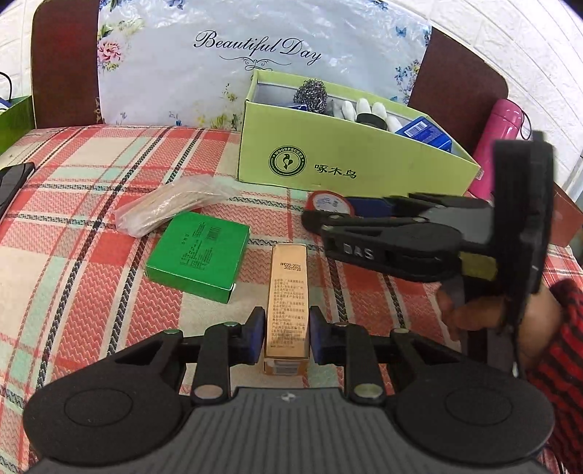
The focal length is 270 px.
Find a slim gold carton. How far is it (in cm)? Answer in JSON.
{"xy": [287, 303], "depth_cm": 13.5}
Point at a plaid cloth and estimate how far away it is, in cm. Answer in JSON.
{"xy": [84, 204], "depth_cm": 20.6}
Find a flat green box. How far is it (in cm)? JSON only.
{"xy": [199, 255], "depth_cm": 17.7}
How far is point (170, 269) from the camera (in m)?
0.165
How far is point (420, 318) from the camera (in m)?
0.203
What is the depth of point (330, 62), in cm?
31.5
